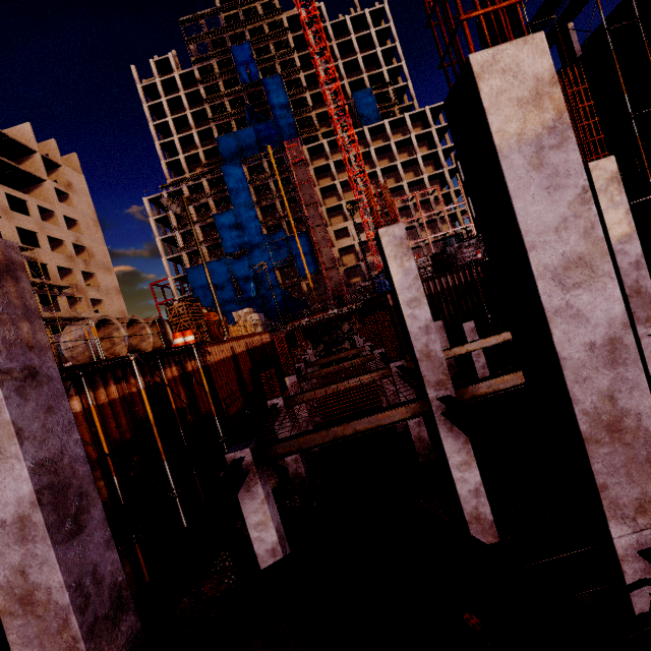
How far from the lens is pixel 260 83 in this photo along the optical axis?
64688 millimetres

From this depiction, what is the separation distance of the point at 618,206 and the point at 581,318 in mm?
7249

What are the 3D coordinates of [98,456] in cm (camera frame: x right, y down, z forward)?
(-635, 365, 909)

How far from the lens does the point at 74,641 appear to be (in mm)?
2707

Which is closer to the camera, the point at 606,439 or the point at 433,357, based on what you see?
the point at 606,439

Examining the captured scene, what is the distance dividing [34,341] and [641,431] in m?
5.36

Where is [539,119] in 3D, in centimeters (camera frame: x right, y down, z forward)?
(168, -161, 255)

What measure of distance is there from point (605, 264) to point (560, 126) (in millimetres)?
1139

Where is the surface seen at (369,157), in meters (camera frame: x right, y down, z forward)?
(8.80, -33.49, 64.75)

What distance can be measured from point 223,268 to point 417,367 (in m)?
57.9

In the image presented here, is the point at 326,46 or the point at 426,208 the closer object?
the point at 326,46

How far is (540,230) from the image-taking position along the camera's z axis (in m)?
2.57

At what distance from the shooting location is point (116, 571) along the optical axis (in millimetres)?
3223

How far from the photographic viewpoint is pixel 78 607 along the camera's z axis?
2760 mm

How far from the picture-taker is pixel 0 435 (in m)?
2.68

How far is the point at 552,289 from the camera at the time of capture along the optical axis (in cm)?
257

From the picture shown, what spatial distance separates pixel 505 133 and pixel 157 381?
13.5 m

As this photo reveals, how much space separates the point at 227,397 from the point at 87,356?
909 centimetres

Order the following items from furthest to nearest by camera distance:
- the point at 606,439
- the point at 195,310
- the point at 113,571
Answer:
the point at 195,310 → the point at 113,571 → the point at 606,439

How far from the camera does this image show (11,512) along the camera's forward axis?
2691 mm

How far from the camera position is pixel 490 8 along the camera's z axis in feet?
8.44

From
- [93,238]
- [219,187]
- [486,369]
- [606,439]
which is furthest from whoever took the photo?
[219,187]

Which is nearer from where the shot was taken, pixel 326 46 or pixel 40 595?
pixel 40 595
